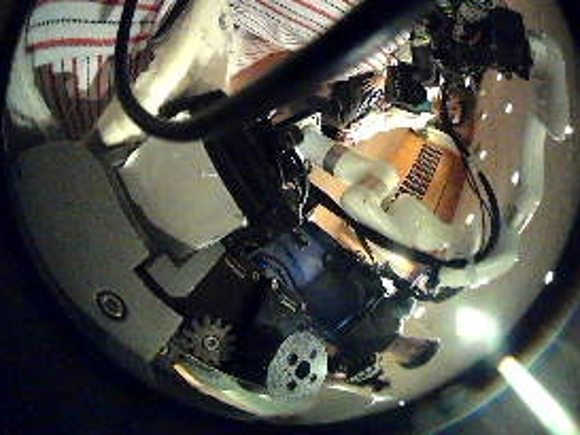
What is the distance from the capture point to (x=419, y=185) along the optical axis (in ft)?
13.751

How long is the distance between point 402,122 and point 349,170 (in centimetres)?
91.6

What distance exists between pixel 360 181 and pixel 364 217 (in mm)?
87

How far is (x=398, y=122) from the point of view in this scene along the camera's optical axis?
2.751 ft

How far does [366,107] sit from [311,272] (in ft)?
3.207

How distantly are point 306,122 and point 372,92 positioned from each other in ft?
2.151

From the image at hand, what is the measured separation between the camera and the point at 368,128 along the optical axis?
2.813 feet

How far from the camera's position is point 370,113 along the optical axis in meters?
0.773

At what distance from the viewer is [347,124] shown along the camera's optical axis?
0.820 meters

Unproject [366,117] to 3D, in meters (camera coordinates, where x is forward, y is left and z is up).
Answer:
(0.792, -0.487, 0.565)

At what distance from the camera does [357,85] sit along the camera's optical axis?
0.671 metres

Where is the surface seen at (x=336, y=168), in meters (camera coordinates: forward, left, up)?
(0.410, -0.125, 0.122)

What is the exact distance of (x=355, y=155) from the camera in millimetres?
380

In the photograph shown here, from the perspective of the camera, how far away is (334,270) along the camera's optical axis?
0.783m

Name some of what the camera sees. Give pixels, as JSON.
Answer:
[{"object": "cloth", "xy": [273, 1]}]
